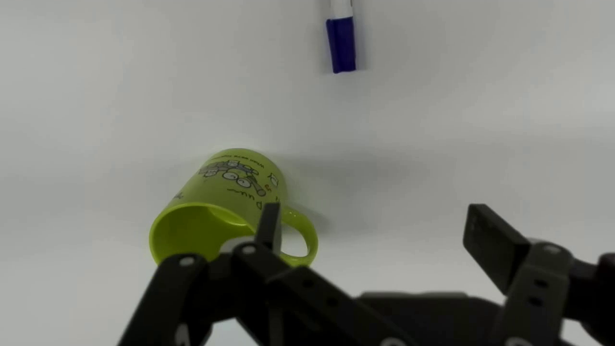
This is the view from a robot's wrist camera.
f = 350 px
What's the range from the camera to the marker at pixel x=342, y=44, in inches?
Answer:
10.5 in
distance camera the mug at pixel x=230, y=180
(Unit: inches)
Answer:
10.3 in
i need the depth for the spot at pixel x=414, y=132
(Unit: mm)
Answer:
306 mm
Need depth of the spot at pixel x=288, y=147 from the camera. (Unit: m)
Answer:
0.320 m
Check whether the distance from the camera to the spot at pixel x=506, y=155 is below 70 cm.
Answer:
yes
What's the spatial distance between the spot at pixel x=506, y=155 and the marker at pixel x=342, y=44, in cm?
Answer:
17.4 cm
